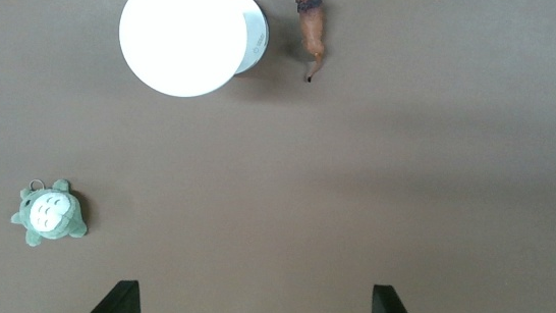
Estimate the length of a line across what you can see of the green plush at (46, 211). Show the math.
True size ~ 11.4 cm
Endpoints: (12, 218), (79, 205)
Size in pixels = sqrt((79 - 12)**2 + (218 - 205)**2) = 68 px
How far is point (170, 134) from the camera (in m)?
0.618
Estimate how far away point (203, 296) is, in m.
0.687
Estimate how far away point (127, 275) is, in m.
0.687
